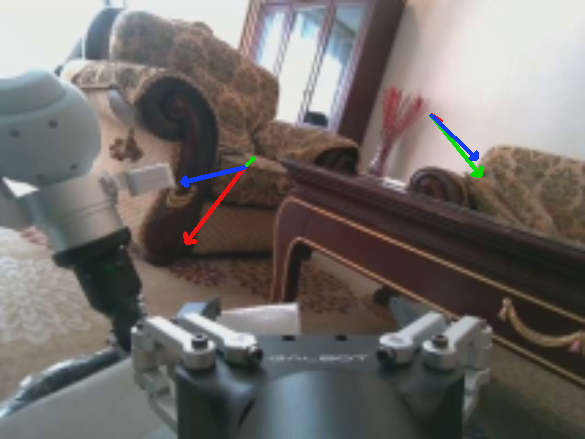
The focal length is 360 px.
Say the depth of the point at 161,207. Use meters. 1.244
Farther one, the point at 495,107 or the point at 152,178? point at 495,107
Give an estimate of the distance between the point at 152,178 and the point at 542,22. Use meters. 3.090
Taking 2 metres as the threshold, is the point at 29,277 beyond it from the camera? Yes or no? no
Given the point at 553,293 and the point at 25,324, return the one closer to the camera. point at 553,293
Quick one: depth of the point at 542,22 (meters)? 2.421
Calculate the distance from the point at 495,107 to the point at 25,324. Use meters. 2.968
